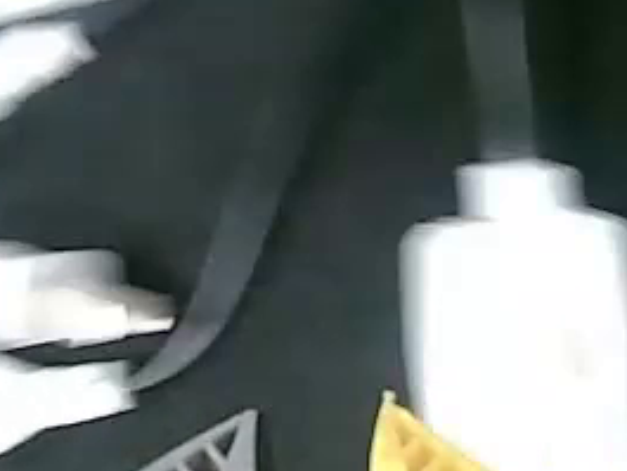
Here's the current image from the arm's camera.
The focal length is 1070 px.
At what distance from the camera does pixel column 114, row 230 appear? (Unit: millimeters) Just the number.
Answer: 193
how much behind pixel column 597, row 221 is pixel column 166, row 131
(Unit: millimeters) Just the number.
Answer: 34
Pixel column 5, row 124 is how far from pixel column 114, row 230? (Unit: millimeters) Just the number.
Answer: 29
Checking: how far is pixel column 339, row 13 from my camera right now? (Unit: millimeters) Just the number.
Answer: 180
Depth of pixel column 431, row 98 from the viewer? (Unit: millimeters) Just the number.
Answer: 176
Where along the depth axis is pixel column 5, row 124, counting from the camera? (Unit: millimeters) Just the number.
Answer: 199
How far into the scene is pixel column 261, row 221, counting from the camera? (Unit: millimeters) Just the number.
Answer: 185
